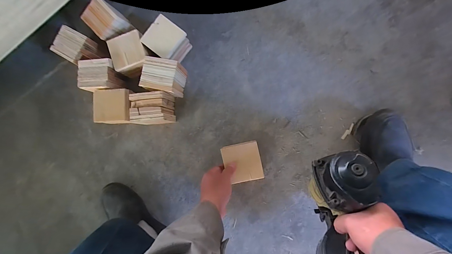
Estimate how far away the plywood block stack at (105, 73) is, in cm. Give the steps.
Opposite edges: (77, 82), (126, 77)
Physical span: about 14.5 cm
Span in pixels = sqrt((126 - 77)^2 + (82 - 77)^2) = 49 px
Focal length: about 210 px
Depth = focal length * physical span / span in pixels = 210 * 14.5 / 49 = 62.1 cm
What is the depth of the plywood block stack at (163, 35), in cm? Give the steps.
Opposite edges: (149, 26), (186, 55)
Physical span: about 13.2 cm
Span in pixels = sqrt((186 - 149)^2 + (55 - 26)^2) = 47 px
Depth = focal length * physical span / span in pixels = 210 * 13.2 / 47 = 59.0 cm
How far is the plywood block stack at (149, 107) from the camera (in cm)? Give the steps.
Opposite edges: (129, 108), (174, 108)
Physical span: about 12.7 cm
Span in pixels = 174 - 129 = 45 px
Depth = focal length * physical span / span in pixels = 210 * 12.7 / 45 = 59.3 cm
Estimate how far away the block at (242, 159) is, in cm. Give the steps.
Opposite edges: (238, 143), (246, 181)
Physical span: about 9.6 cm
Span in pixels = sqrt((246 - 238)^2 + (181 - 143)^2) = 39 px
Depth = focal length * physical span / span in pixels = 210 * 9.6 / 39 = 51.7 cm
